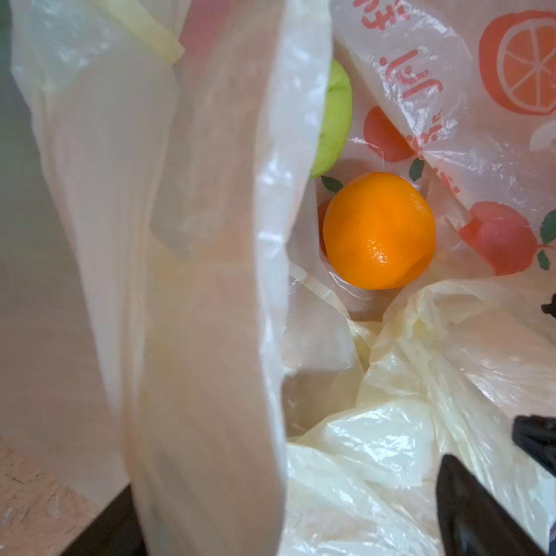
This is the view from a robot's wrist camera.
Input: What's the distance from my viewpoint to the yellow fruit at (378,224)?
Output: 208 mm
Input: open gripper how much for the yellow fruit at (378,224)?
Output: 72 mm
